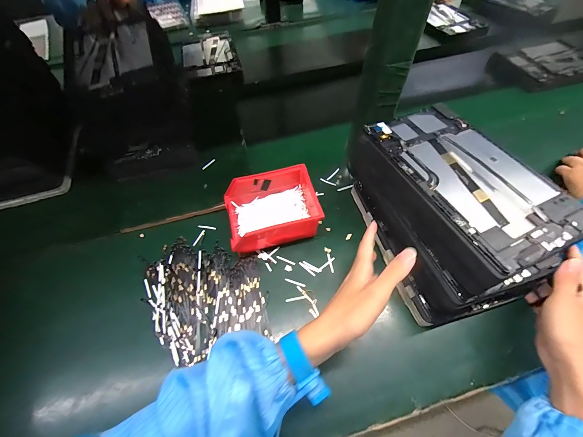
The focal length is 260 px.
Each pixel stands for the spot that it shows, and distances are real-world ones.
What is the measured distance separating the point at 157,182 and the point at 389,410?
503 mm

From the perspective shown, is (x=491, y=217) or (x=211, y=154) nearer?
(x=491, y=217)

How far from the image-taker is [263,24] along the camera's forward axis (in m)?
0.834

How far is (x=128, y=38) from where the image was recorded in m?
0.468

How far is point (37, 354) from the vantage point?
0.452 meters

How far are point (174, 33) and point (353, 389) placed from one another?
109.3 cm

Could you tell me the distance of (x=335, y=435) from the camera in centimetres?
29.5

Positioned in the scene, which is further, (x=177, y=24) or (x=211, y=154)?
(x=177, y=24)

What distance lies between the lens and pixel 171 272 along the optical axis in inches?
15.86

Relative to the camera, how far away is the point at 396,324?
356 millimetres

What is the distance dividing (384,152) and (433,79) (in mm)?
548

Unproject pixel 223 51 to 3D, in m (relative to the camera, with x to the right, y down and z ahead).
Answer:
(-0.192, -0.473, 0.732)

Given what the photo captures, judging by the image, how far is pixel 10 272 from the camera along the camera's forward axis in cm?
40.4

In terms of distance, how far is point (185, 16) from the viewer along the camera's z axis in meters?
0.880

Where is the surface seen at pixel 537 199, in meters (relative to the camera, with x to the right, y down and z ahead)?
(0.274, -0.022, 0.288)

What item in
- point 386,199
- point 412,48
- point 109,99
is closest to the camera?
point 412,48

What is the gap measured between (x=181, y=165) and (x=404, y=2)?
1.358 feet

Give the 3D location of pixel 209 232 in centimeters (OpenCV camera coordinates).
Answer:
(-13.9, 2.4, 43.8)

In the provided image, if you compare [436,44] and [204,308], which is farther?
[436,44]

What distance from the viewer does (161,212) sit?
0.503m

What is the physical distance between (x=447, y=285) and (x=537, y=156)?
0.408m

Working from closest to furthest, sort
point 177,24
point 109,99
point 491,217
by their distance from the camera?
point 491,217 < point 109,99 < point 177,24
